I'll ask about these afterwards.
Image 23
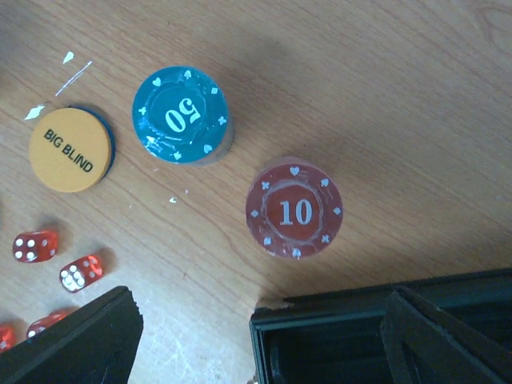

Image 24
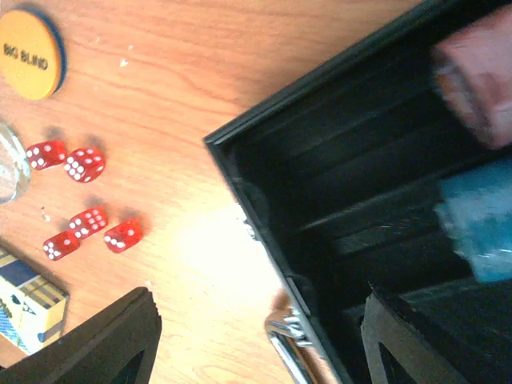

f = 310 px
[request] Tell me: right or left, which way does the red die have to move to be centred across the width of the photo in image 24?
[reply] right
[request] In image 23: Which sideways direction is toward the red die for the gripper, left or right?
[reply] left
